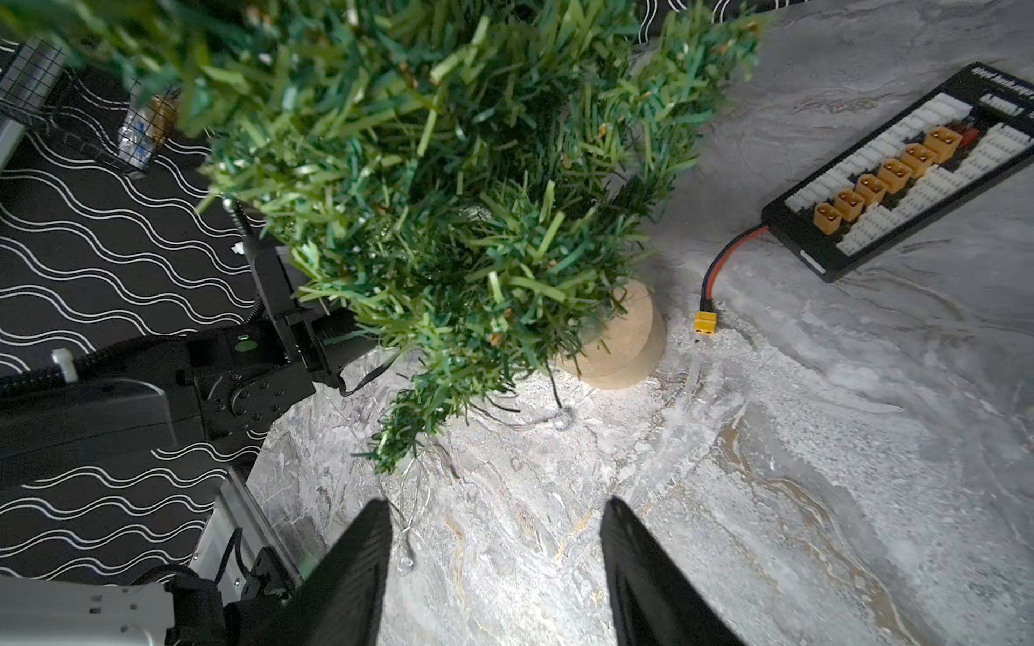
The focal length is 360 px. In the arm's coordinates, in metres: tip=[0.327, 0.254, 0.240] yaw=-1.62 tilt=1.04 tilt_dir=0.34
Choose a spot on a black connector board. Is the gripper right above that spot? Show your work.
Black connector board: at (906, 167)
Spot straight below the gripper: (667, 515)
Offset right in the image: about 0.187 m
Offset up in the image: about 0.191 m
Image right, in the arm's axes = (cos(yaw), sin(yaw)) = (cos(-1.62), sin(-1.62)) = (-0.049, -0.999)
Image up, in the arm's axes = (-sin(yaw), cos(yaw)) = (0.999, -0.049)
Move = offset right * image right + offset up * image up = 0.187 * (-0.049, -0.999) + 0.191 * (0.999, -0.049) = (0.182, -0.196) m
Goal = tip + move = (0.327, 0.254) + (0.182, -0.196) = (0.509, 0.058) m
Length of the move = sqrt(0.182^2 + (-0.196)^2) = 0.267 m
Lined up (within 0.02 m)? 0.267 >= 0.02, so no
